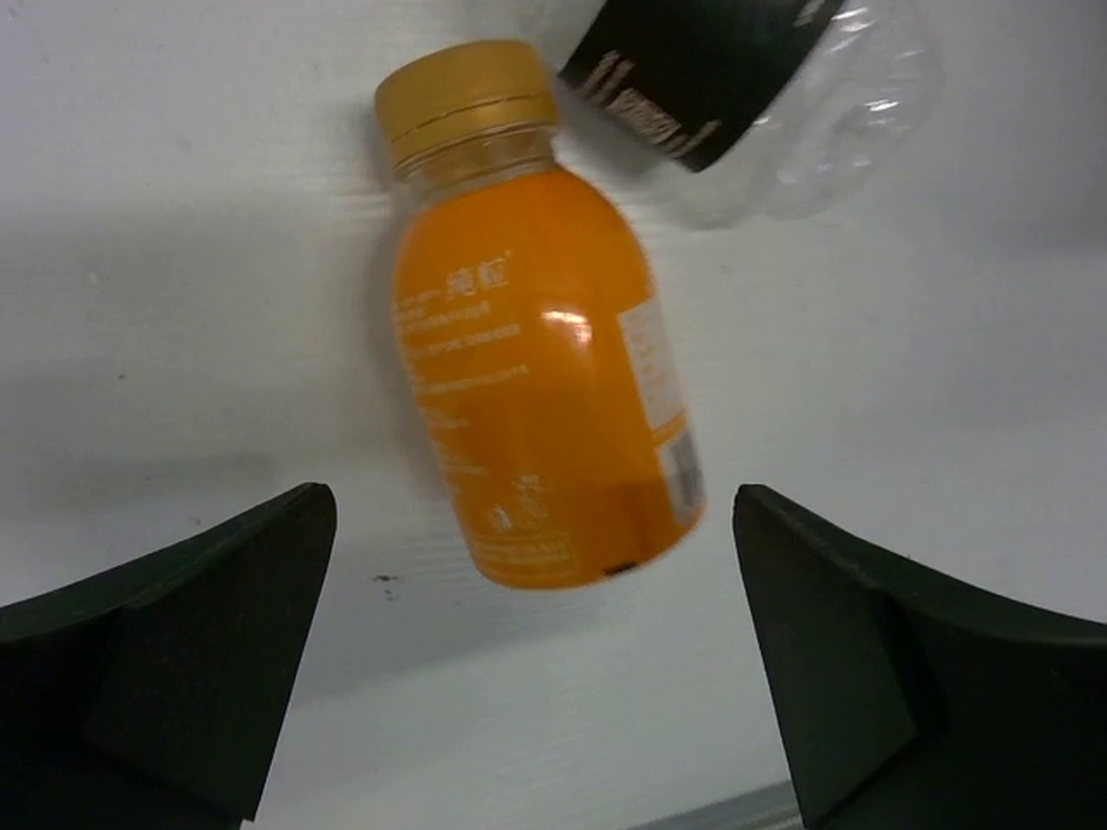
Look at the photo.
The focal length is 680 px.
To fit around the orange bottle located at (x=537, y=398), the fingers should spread 0.059 m.
